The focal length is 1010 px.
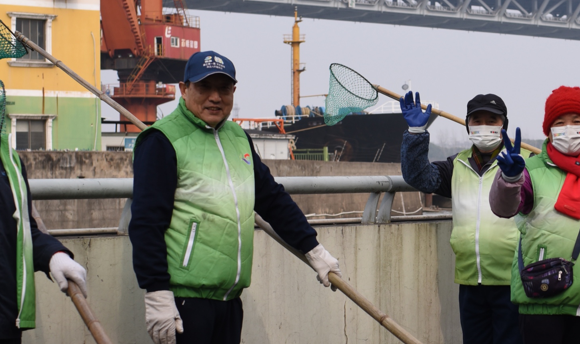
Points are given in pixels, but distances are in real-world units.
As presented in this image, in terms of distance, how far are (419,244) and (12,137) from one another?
29329mm

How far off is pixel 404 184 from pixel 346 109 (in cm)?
98

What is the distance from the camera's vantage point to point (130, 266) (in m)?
4.31

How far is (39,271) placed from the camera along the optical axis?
12.8ft

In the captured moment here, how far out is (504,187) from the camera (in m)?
4.18

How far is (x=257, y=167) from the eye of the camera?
4216 mm

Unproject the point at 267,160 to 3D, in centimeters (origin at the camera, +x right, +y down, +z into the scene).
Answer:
(-79, -40, 3548)

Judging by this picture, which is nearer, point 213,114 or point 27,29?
point 213,114

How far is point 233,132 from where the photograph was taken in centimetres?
410

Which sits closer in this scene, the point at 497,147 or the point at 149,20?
the point at 497,147

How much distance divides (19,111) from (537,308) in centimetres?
3165

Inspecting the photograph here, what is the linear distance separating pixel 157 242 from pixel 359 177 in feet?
5.68

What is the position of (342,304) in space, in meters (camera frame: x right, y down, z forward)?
(0.27, 0.68, 5.13)

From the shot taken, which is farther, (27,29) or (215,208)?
(27,29)

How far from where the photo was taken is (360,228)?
5202mm

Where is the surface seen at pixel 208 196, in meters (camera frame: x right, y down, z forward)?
(-0.31, 0.09, 3.85)

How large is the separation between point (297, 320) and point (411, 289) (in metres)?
0.82

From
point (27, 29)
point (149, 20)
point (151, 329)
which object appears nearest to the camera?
point (151, 329)

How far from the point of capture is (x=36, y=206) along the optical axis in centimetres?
1360

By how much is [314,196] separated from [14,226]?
24.5 m

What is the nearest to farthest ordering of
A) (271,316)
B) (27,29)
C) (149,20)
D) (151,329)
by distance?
(151,329) < (271,316) < (27,29) < (149,20)

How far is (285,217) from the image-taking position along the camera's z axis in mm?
4241

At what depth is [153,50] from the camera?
42.7 m
